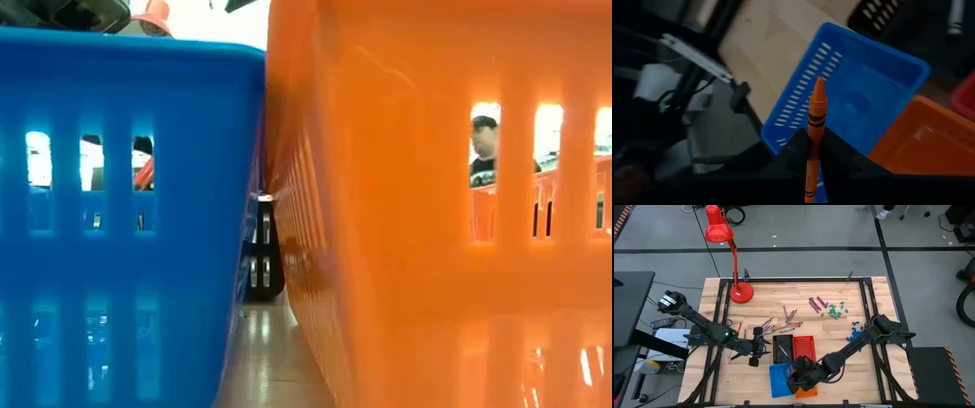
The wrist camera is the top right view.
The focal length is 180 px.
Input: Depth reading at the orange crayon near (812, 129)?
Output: 8.7 cm.
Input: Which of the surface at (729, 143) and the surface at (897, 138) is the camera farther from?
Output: The surface at (729, 143).
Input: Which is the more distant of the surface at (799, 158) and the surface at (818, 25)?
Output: The surface at (818, 25).
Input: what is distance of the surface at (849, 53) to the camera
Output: 22.0 cm.
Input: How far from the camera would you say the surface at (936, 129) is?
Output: 16.4 cm.
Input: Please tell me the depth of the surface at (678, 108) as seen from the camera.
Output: 50.0 cm.
